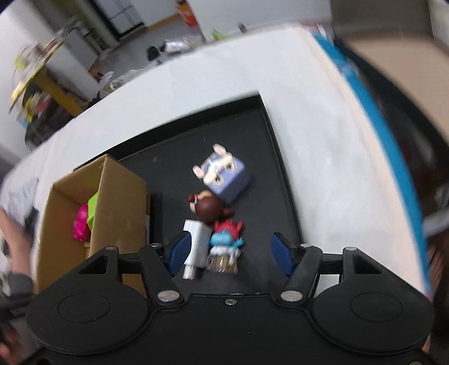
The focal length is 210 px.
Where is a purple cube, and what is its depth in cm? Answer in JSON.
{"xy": [227, 179], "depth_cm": 22.2}
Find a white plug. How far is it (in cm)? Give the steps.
Pixel: (197, 247)
Endpoints: (196, 268), (198, 220)
Span in pixels = sqrt((198 - 196)**2 + (268 - 220)**2) = 48 px
Physical span ~ 5.0 cm
Distance from the camera = focal length * physical span / span in pixels = 210 * 5.0 / 48 = 21.9 cm
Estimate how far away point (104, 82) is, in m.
1.19
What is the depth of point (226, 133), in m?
0.30
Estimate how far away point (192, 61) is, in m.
0.42
